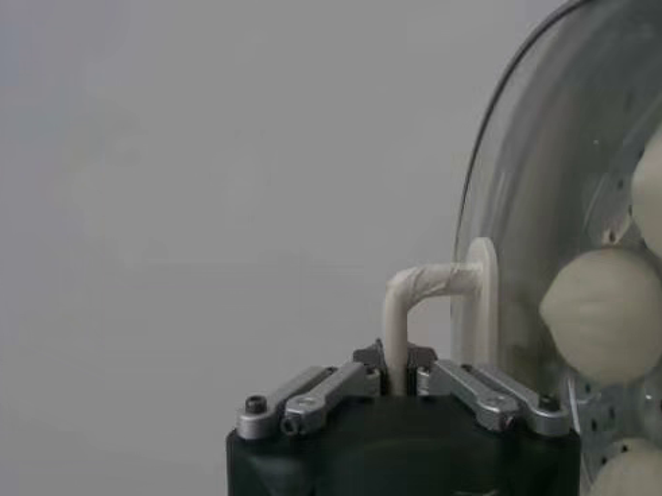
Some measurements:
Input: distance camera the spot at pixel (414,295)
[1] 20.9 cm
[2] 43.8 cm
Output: 1
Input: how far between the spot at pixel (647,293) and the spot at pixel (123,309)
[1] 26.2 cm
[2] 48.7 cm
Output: 2
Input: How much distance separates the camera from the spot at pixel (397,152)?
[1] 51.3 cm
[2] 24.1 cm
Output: 1
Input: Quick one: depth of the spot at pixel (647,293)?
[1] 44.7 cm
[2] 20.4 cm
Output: 2
